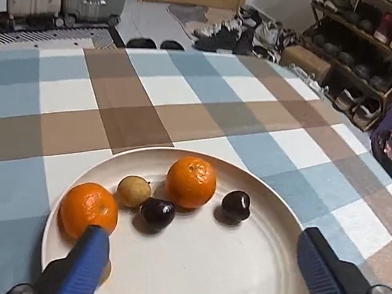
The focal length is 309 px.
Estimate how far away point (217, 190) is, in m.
0.314
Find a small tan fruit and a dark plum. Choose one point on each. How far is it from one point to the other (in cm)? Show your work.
Small tan fruit: pixel (133, 191), depth ≈ 26.1 cm
Dark plum: pixel (157, 212), depth ≈ 25.3 cm
Gap across the image ≈ 2.7 cm
Depth gap = 26.1 - 25.3 = 0.8 cm
Distance = √(gap across the image² + depth gap²) = √(2.7² + 0.8²) = 2.8 cm
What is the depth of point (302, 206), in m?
0.344
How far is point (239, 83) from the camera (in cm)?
52.7
